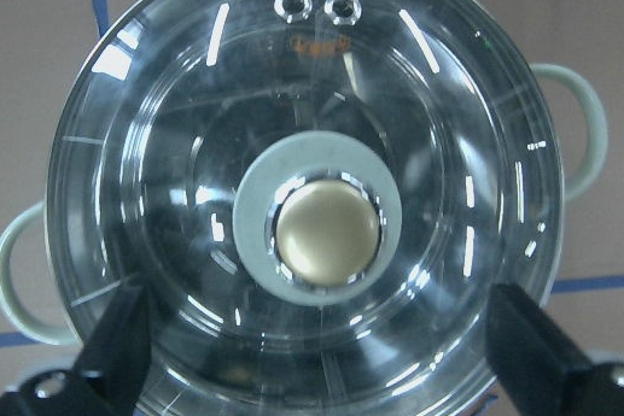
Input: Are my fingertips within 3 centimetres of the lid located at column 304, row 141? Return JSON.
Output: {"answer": false}
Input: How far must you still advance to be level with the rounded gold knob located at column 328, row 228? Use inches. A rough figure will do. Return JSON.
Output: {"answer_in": 2}
